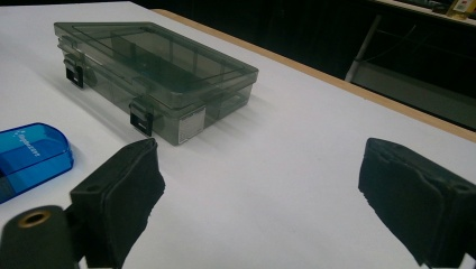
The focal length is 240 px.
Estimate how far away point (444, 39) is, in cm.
144.7
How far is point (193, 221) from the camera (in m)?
0.173
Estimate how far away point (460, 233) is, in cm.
5.9
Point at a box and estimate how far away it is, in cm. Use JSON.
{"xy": [200, 93], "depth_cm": 21.5}
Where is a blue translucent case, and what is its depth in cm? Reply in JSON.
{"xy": [35, 150], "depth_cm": 18.3}
